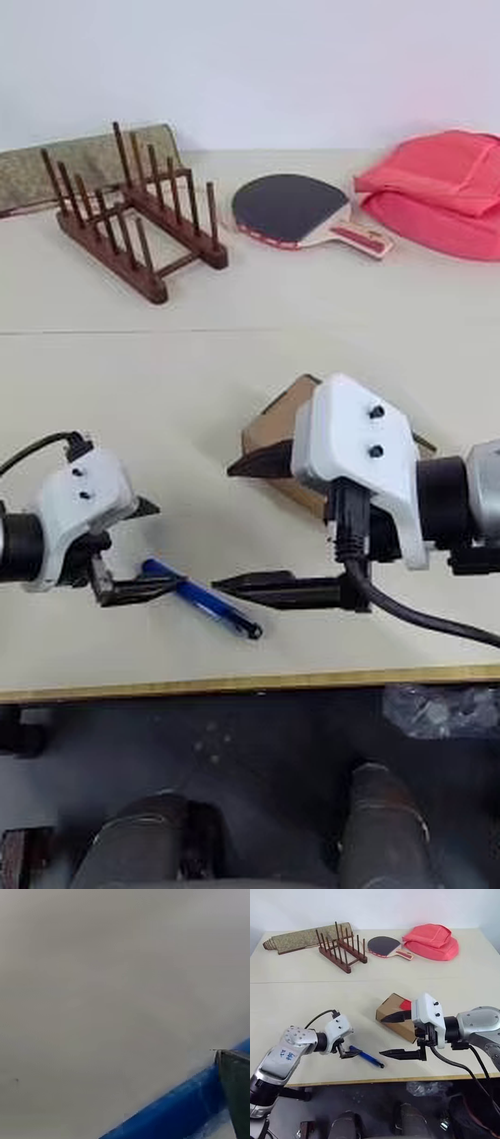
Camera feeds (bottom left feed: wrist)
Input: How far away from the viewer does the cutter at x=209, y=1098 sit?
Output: Approx. 0.101 m.
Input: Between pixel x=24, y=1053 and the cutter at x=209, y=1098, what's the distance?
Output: Approx. 0.048 m.
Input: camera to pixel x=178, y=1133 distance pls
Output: Approx. 0.096 m.
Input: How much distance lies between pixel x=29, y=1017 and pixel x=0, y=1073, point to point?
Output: Approx. 0.016 m.
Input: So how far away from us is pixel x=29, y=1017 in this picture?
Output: Approx. 0.100 m.
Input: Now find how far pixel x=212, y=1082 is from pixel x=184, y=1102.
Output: Approx. 0.009 m.
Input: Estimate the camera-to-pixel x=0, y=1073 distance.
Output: Approx. 0.095 m.
